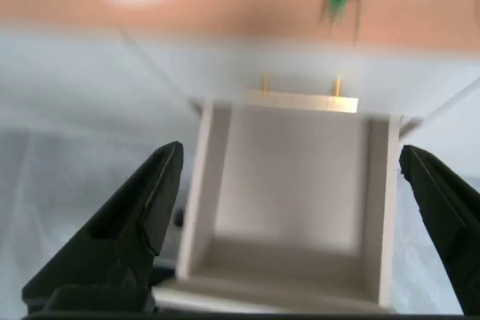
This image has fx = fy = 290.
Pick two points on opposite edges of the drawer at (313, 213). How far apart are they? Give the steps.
True size: about 35.6 cm
Endpoints: (187, 205), (394, 219)
Apparent size = sqrt((394 - 187)^2 + (219 - 205)^2) = 207 px
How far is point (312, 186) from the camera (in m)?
0.651
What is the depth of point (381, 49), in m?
0.263
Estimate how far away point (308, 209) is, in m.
0.641
